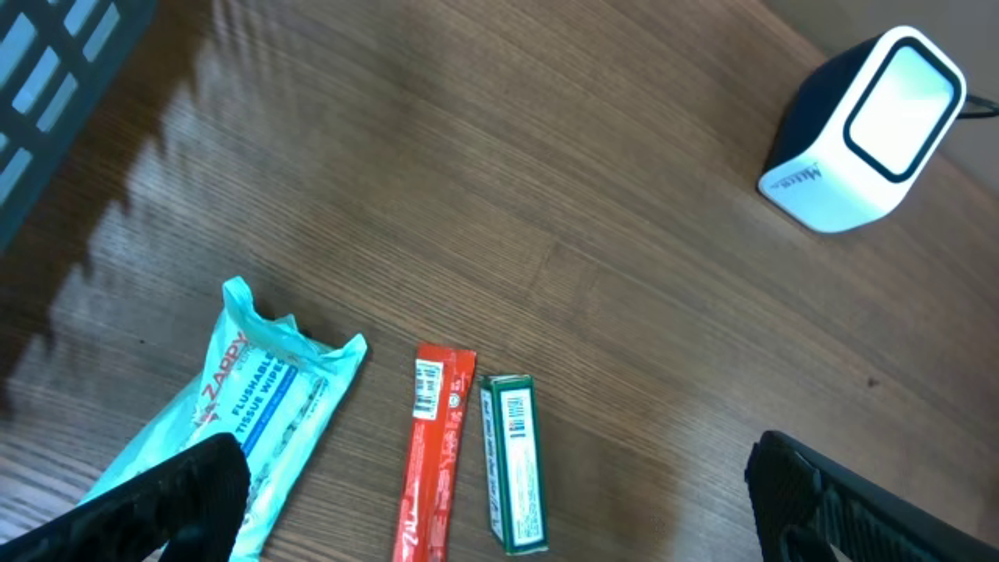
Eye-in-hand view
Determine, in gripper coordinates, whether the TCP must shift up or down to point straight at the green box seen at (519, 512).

down

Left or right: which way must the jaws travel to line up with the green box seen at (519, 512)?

right

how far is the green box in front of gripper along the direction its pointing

4.7 inches

